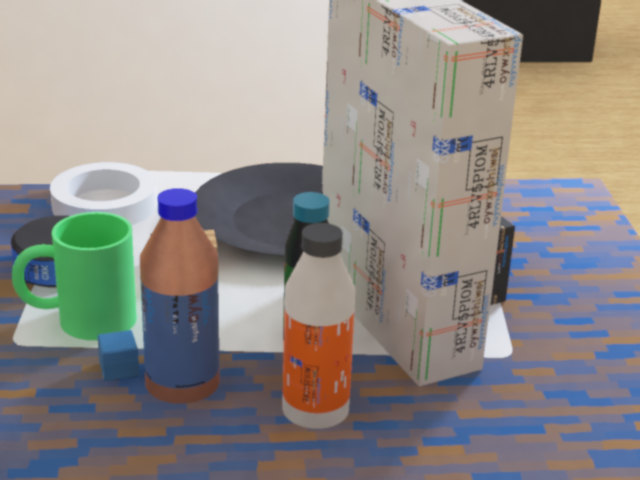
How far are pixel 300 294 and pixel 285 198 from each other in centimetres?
39.6

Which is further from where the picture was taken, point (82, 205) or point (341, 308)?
point (82, 205)

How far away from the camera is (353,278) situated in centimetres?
105.5

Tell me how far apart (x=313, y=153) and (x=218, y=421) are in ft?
5.74

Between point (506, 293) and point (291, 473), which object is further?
point (506, 293)

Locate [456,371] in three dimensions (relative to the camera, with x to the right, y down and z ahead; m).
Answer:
(0.114, 0.110, 0.989)

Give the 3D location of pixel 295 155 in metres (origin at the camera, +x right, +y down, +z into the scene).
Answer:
(-0.055, -0.189, 2.643)

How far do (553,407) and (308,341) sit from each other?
0.722ft

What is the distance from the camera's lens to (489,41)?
33.37 inches

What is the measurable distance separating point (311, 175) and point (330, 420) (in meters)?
0.42

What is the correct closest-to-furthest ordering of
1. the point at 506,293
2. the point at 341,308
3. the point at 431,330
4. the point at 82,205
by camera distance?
the point at 341,308, the point at 431,330, the point at 506,293, the point at 82,205

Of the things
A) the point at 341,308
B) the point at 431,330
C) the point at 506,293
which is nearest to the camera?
the point at 341,308

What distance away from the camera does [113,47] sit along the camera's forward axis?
2.48m

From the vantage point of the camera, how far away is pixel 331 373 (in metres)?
0.90

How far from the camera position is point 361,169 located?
998 mm

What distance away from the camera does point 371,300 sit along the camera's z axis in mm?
1029

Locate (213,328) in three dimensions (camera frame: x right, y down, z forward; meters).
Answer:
(-0.084, 0.070, 0.934)

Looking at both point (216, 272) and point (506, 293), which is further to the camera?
point (506, 293)

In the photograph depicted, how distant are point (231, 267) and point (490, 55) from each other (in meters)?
0.39

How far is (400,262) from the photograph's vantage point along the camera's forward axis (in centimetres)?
96.5

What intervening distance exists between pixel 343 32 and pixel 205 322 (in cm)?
26.7

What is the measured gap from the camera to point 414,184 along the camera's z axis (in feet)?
3.02

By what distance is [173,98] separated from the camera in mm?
2551
